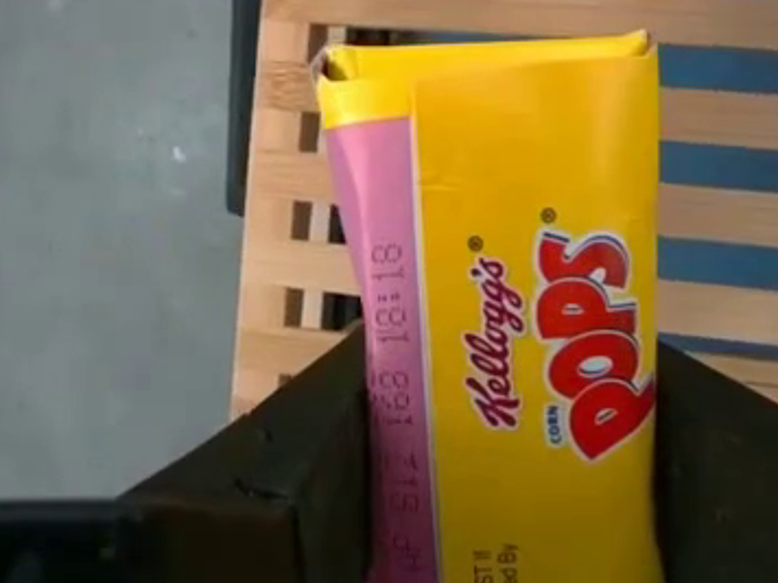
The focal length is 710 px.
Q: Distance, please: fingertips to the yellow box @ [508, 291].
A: 33 millimeters.
